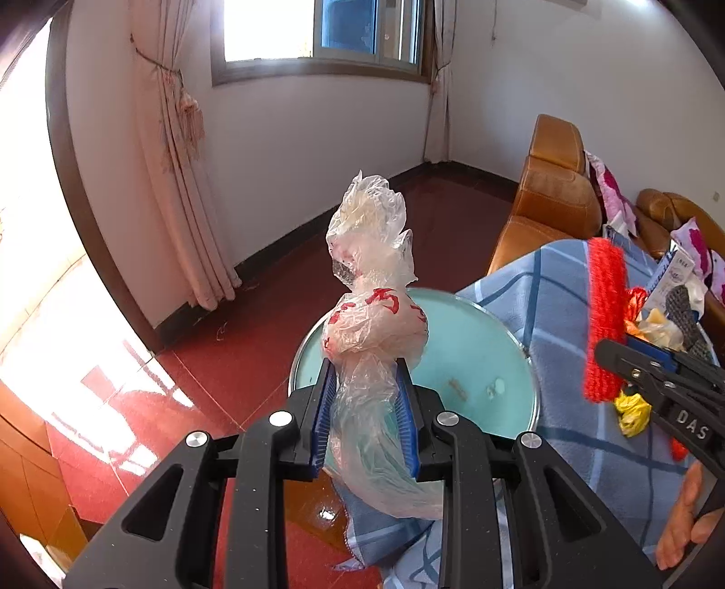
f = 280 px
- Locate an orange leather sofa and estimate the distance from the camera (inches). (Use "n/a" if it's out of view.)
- (558, 200), 35 inches
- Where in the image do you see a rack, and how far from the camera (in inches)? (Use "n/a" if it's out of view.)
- n/a
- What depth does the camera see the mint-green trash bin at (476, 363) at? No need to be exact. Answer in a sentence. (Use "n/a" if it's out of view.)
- The mint-green trash bin at (476, 363) lies at roughly 12 inches from the camera.
